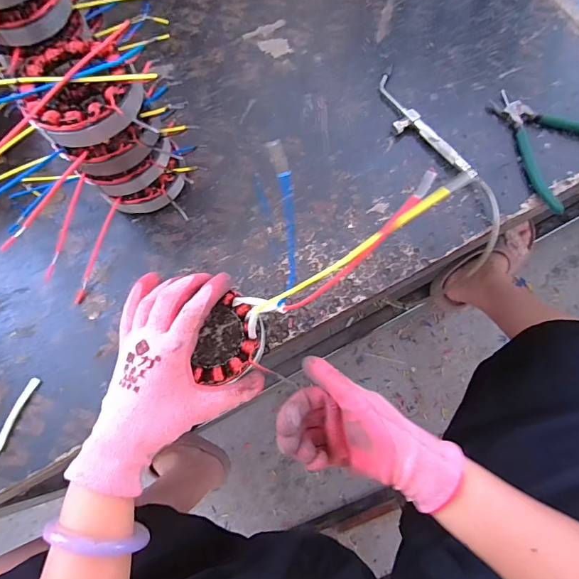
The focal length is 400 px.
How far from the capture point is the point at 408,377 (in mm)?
884

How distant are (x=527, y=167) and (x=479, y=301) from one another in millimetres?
330

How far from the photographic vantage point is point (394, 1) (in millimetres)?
497

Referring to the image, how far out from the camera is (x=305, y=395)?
349 millimetres

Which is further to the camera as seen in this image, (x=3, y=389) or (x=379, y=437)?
(x=3, y=389)

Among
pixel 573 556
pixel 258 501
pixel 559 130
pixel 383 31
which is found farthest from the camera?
pixel 258 501

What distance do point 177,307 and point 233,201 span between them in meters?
0.144

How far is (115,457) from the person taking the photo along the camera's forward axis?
28.3cm

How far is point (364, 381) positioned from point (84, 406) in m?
0.639

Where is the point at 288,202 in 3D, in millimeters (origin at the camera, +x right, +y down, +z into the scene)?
(0, -91, 414)

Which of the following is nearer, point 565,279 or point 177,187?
point 177,187

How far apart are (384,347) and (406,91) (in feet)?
1.929

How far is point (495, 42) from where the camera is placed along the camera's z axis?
1.538ft

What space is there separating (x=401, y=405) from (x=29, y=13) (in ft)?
2.795

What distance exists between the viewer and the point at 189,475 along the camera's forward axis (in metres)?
0.634

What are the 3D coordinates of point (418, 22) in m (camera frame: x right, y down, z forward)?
(0.162, -0.332, 0.486)

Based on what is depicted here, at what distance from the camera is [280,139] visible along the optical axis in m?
0.437

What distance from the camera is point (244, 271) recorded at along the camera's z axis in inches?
15.50

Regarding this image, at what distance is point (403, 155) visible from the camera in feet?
1.402

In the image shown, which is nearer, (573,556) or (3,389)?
(573,556)

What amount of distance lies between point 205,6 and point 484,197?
42.2 centimetres

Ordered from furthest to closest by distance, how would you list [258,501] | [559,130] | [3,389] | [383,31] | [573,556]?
[258,501], [383,31], [559,130], [3,389], [573,556]

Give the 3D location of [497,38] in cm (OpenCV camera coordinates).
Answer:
(25.4, -30.6, 47.1)
